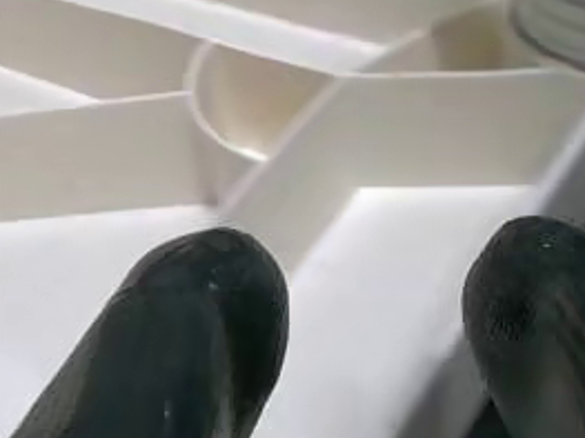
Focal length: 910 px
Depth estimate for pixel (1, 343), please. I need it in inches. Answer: It's roughly 6.8 inches from the lens.
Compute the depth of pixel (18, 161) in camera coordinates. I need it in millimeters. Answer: That's 187 millimeters.
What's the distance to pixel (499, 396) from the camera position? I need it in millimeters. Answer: It's 93 millimeters away.
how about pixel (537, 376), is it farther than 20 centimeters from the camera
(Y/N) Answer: N
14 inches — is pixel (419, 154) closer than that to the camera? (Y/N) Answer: Y
